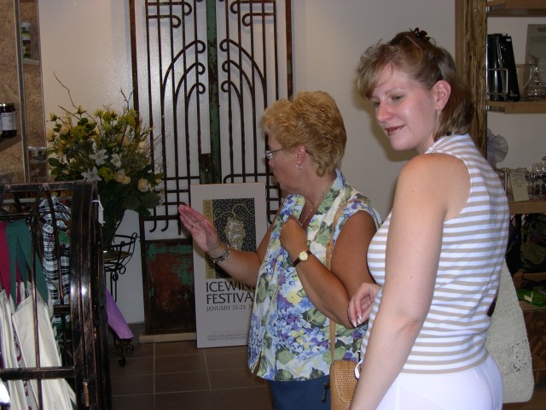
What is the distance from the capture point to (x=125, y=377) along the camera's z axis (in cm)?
424

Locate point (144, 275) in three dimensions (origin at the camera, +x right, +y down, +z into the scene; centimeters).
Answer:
(-86, 47, 474)

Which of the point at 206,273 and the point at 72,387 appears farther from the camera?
the point at 206,273

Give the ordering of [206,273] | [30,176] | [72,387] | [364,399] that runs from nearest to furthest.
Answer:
[364,399], [72,387], [30,176], [206,273]

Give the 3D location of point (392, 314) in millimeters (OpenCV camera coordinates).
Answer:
(229, 209, 1354)

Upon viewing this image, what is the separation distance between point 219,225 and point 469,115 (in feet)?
10.3

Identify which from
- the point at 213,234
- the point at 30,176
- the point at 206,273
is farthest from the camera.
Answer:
the point at 206,273

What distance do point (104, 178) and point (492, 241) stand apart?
2.89 meters

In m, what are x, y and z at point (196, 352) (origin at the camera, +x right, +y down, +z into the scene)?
(-0.50, 0.96, 4.62)

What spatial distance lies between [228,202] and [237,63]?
0.96 meters

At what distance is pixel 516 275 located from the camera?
13.6ft

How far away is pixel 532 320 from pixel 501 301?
224 cm

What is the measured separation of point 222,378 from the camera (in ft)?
13.7

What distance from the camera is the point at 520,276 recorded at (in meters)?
4.15

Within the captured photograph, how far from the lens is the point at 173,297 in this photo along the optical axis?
4789mm

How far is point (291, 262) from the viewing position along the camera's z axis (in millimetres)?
2102

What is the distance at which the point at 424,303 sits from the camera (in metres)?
1.34

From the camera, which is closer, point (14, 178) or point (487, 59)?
point (14, 178)

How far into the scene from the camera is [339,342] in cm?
202

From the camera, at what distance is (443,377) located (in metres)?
1.41

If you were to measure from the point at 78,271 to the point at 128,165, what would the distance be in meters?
2.74

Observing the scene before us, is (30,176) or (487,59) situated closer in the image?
(30,176)

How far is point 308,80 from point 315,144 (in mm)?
2779
